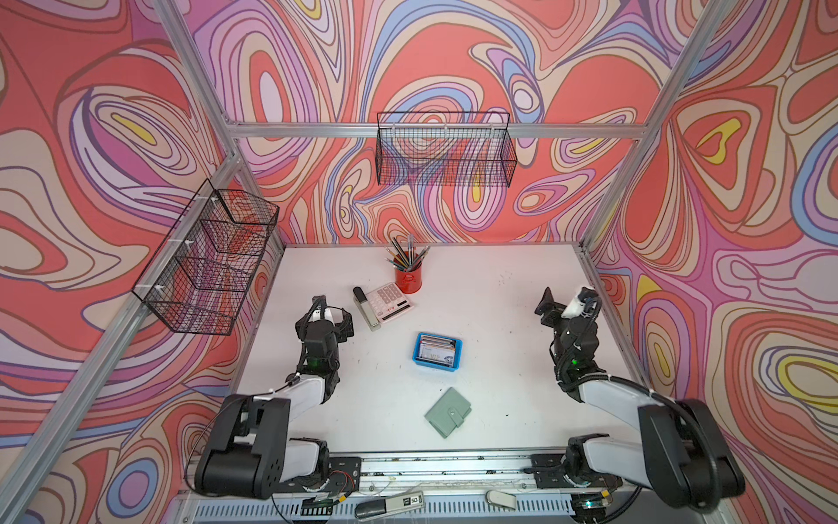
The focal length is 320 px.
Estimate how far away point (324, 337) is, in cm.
68.3
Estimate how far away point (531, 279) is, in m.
1.138
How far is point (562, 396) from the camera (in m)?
0.688
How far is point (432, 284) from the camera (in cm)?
112.0
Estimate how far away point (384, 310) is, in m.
1.016
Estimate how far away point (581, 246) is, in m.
1.276
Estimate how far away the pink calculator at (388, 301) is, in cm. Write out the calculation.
Physical size ≈ 12.3 cm
Edge pixels: (372, 309), (405, 293)
Apparent size = sqrt((405 - 372)^2 + (309 - 293)^2) = 37 px
Depth = focal length * physical size / apparent size = 320 * 12.3 / 37 = 106.4 cm
